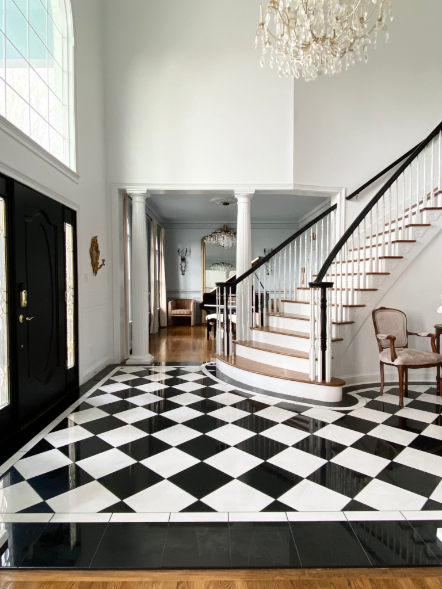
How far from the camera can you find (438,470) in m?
2.32

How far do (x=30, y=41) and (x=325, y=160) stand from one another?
395 centimetres

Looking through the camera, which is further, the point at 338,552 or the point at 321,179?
the point at 321,179

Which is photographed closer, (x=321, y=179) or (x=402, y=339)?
(x=402, y=339)

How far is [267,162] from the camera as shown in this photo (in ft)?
17.3

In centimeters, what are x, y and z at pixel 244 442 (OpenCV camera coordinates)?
(18, 115, 271)

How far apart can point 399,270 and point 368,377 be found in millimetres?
1363

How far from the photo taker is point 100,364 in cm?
496

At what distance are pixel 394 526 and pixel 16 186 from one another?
3522 mm

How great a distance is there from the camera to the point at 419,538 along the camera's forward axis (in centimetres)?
172

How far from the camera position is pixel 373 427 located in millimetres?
2984

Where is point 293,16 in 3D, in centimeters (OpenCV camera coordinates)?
(71, -273, 343)

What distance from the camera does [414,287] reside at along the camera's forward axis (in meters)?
4.33

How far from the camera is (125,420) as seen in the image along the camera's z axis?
317 centimetres

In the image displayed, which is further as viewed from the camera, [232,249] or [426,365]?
[232,249]

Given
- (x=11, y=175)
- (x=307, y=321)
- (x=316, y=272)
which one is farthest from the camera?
(x=316, y=272)

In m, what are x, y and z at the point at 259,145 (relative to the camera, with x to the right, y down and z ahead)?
(0.58, -2.24, 5.26)

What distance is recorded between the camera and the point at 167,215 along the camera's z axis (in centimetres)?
1038

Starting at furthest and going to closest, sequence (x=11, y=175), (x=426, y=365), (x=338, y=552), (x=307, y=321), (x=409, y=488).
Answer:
(x=307, y=321) > (x=426, y=365) > (x=11, y=175) > (x=409, y=488) > (x=338, y=552)

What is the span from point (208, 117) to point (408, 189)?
318 centimetres

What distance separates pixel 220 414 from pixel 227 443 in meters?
0.61

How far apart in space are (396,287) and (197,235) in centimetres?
783

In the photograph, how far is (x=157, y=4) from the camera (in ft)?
17.0
